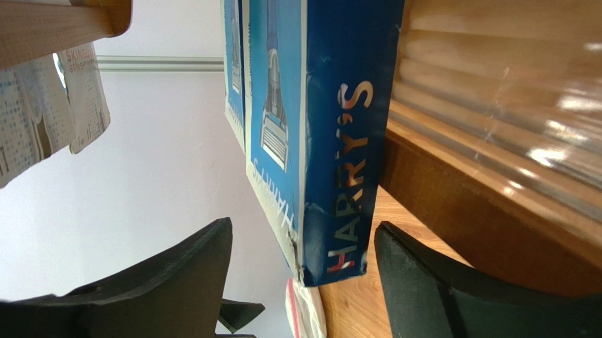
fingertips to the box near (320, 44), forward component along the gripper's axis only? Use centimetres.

It's 1.3 centimetres.

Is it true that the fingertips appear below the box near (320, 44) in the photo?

Yes.

